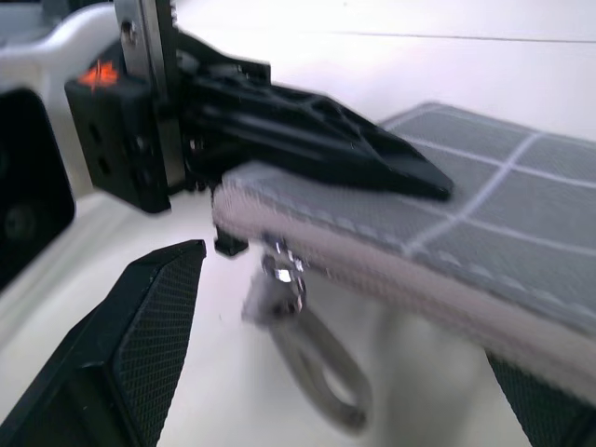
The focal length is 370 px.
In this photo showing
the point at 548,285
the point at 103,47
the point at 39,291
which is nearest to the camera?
the point at 548,285

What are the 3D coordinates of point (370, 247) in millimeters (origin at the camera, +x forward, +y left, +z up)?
(73, -15, -5)

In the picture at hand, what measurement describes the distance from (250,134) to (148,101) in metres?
0.03

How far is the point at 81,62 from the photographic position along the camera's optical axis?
113 mm

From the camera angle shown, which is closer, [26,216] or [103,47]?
[26,216]

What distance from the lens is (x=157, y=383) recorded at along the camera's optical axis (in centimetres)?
6.8

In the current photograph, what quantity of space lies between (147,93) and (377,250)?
0.244ft

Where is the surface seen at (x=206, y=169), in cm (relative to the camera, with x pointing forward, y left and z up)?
(11.2, 2.7, 1.7)

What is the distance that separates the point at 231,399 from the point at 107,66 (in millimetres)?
118

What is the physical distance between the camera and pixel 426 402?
0.394 ft

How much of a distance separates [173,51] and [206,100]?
1.5cm

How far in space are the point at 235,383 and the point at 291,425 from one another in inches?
1.07

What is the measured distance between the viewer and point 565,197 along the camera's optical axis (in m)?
0.09

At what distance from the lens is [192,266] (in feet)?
0.29

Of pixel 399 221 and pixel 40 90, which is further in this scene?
pixel 40 90

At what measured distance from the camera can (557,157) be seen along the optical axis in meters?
0.11

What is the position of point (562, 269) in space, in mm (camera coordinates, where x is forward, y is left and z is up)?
(67, -50, -9)

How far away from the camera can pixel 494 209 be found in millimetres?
85

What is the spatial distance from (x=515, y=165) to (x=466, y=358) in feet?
0.22

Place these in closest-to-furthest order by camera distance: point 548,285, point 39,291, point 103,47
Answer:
point 548,285 → point 103,47 → point 39,291

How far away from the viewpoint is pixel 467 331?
6.4cm

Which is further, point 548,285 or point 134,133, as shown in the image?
point 134,133

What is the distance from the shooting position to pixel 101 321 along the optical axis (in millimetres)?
62
